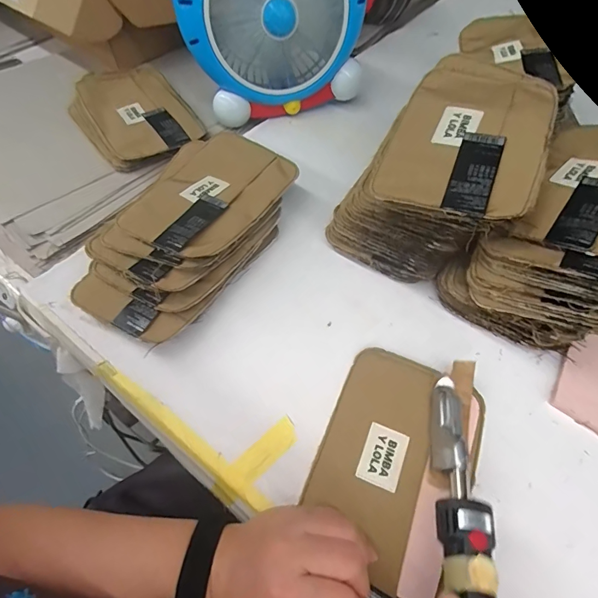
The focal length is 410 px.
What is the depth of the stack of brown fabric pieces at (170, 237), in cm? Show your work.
Endpoints: (269, 149), (101, 322)
Real size ≈ 27.2 cm
Size in the image = √((269 − 101)² + (322 − 149)²) = 241 px
Distance = focal length × real size ÷ size in the image = 410 × 27.2 ÷ 241 = 46.3 cm
